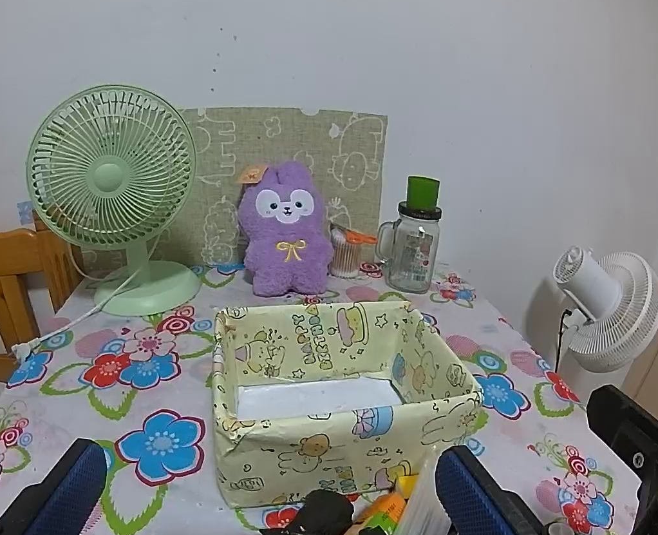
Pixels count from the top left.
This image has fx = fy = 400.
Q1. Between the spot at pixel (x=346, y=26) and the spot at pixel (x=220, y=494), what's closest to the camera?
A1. the spot at pixel (x=220, y=494)

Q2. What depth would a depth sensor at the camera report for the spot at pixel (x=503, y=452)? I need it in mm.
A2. 336 mm

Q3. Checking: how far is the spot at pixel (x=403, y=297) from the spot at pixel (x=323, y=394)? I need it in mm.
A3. 297 mm

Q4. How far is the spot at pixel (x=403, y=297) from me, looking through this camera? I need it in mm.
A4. 643 mm

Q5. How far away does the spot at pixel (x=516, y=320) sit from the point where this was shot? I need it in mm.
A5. 923 mm

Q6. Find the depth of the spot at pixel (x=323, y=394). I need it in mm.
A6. 387 mm

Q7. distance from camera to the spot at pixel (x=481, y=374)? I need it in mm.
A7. 457 mm

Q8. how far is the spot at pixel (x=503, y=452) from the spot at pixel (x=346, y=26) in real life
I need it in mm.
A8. 668 mm

